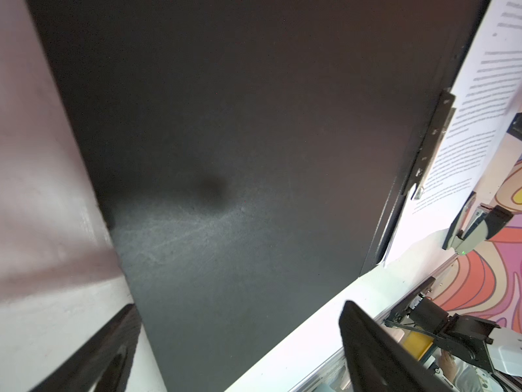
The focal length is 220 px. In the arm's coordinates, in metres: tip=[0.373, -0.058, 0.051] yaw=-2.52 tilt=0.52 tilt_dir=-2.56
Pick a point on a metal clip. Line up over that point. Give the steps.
Metal clip: at (430, 142)
Spot straight below the gripper: (201, 262)
Offset right in the image ≈ 0.229 m
Offset up in the image ≈ 0.033 m
Image right, in the arm's axes = (cos(yaw), sin(yaw)) = (cos(-2.52), sin(-2.52)) = (-0.813, -0.582)
Image up, in the arm's axes = (-sin(yaw), cos(yaw)) = (0.582, -0.813)
Move = offset right × image right + offset up × image up = 0.229 × (-0.813, -0.582) + 0.033 × (0.582, -0.813) = (-0.167, -0.160) m
New position = tip + move = (0.373, -0.058) + (-0.167, -0.160) = (0.206, -0.218) m
Distance to move = √((-0.167)² + (-0.160)²) = 0.231 m
Already lined up (within 0.02 m)? 0.231 ≥ 0.02, so no
